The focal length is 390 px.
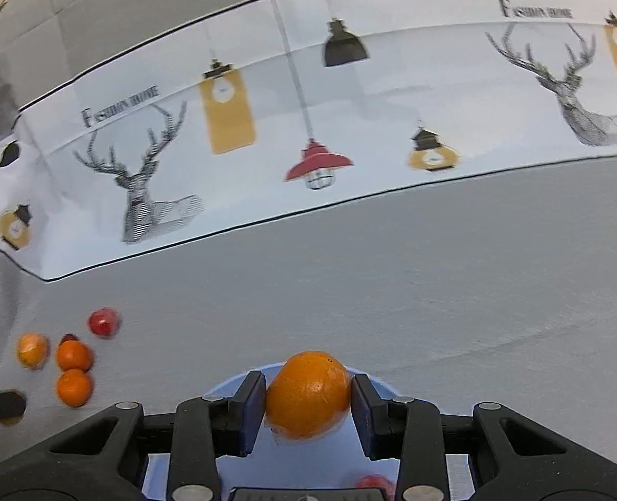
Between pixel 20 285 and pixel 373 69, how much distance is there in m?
0.561

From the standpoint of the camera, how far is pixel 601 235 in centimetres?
30.5

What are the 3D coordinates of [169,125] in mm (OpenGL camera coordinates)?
(-194, 180, -509)

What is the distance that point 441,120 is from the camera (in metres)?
0.459

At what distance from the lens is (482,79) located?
0.448 m

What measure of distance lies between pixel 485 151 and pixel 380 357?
0.977 feet

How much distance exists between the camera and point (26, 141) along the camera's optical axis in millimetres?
515

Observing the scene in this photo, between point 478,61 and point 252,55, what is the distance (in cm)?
29.9

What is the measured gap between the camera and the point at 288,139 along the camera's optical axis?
0.487 m

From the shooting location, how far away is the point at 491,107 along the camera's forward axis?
1.474 feet

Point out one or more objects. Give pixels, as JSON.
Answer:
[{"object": "blue plate", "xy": [229, 385]}, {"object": "red fruit", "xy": [376, 481]}]

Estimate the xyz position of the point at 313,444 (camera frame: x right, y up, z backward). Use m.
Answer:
(0.004, -0.131, -0.242)

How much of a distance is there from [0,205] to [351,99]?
0.516m

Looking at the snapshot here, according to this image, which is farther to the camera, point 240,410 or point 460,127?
point 460,127

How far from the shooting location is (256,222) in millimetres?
445

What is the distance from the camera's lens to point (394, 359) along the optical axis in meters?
0.279

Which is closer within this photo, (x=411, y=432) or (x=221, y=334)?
(x=411, y=432)

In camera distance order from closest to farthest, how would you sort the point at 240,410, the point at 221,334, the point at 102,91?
the point at 240,410 < the point at 221,334 < the point at 102,91
